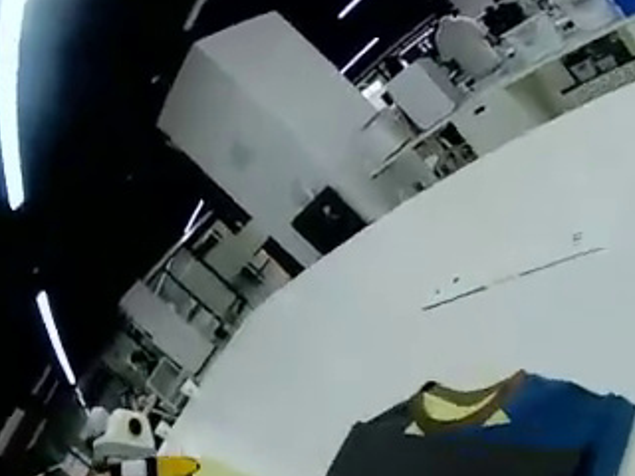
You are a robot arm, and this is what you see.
Looking at the garment at (483,471) and point (546,367), the camera sits closer to the garment at (483,471).
In this image, the depth of point (530,40) is roughly 1.87 m.
The distance from the camera to point (294,94) is 3.17 m.
From where the picture was taken, point (538,102) is about 2.32 m away.
Measured in 3D, the distance from the garment at (483,471) to point (294,94) is 3.21 m.
Point (439,195) appears at a camera distance of 1.07 m.
Of point (574,425) and point (546,32), the camera is closer to point (574,425).
